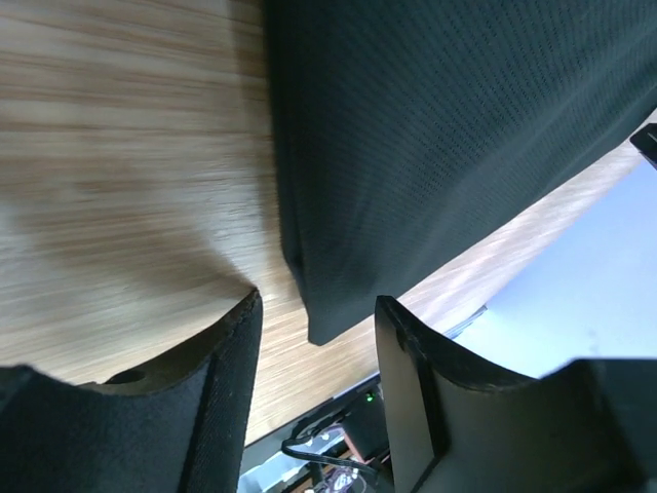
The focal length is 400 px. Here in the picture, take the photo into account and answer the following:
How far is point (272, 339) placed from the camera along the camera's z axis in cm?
19.4

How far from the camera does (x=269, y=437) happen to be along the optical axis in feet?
1.297

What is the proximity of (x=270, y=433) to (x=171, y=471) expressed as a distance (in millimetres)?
362

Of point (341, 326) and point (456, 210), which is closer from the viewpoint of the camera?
point (456, 210)

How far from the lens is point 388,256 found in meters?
0.158

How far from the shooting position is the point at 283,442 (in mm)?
439

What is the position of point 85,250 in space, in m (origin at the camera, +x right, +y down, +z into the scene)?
(-0.052, 0.000, 0.085)

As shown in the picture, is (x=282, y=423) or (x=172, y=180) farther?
(x=282, y=423)

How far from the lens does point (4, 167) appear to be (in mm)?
63

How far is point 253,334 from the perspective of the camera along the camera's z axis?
121mm

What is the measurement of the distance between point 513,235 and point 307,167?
0.972 ft

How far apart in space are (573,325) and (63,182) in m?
0.678

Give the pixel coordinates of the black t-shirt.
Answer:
[441, 133]

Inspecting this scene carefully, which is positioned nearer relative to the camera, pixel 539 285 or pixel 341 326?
pixel 341 326

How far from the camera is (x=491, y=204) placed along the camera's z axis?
0.189 m

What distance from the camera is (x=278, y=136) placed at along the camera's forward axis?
0.303 feet

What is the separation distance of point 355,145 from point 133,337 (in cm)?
8.7

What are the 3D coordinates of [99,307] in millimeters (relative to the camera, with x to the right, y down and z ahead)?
(-59, 15, 102)
